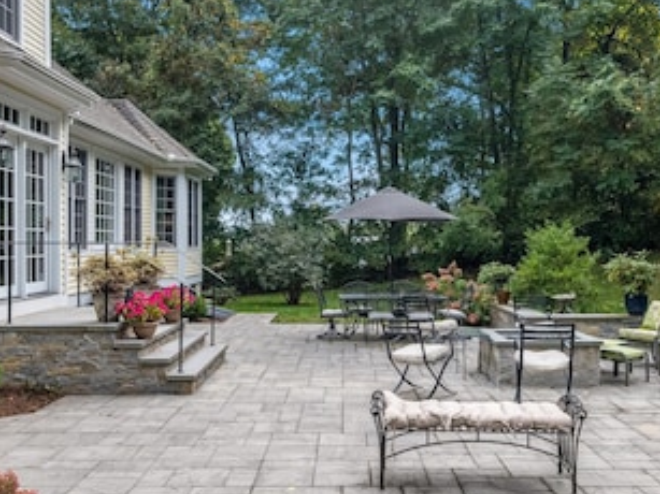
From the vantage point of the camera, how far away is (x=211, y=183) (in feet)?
72.2

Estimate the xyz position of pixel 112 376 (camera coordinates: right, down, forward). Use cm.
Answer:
(-231, 138, 771)

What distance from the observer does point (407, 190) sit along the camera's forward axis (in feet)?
69.7

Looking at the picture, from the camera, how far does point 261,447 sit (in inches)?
221

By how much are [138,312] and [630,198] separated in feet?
48.0

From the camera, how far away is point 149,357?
7798 mm

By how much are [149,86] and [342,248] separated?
7.28 metres

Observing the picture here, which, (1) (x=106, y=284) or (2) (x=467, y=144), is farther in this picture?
(2) (x=467, y=144)

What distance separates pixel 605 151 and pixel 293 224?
28.5 feet

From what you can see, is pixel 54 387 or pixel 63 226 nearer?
pixel 54 387

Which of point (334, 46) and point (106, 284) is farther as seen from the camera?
point (334, 46)

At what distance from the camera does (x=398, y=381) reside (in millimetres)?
8356

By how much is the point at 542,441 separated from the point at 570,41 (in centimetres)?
1730

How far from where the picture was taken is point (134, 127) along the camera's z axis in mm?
15201

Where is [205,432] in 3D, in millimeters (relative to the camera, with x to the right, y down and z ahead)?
(-1046, 1565, 6097)

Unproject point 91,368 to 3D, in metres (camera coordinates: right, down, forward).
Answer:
(-2.53, 1.29, 7.72)

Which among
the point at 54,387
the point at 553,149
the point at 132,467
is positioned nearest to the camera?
the point at 132,467

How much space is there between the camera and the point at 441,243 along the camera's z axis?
62.3 feet

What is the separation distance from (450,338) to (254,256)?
9.90 meters

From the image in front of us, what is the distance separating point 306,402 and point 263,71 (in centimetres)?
1668

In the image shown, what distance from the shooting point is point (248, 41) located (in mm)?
22471

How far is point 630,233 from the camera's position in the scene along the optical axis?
18.4m

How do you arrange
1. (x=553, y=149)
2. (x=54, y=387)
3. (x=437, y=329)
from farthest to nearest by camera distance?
(x=553, y=149) > (x=437, y=329) > (x=54, y=387)
